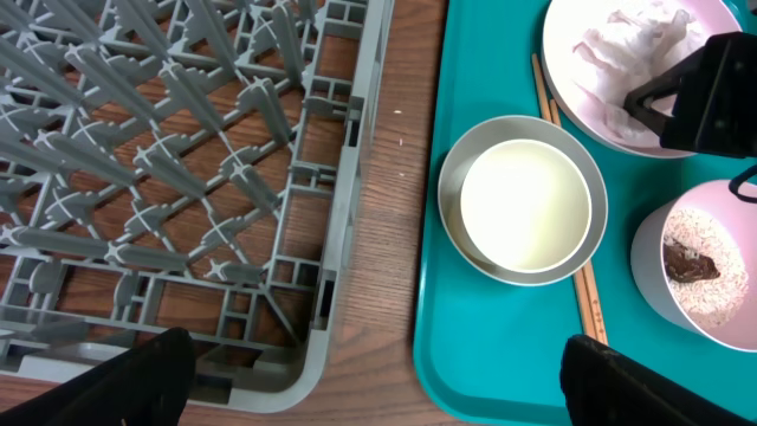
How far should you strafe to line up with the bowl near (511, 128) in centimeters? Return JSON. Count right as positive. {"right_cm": 9.5}
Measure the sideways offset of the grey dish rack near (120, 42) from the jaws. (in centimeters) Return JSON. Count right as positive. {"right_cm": -19.8}
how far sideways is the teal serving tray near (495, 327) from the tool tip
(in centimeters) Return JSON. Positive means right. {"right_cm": 8.8}
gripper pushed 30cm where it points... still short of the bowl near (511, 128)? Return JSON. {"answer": false}
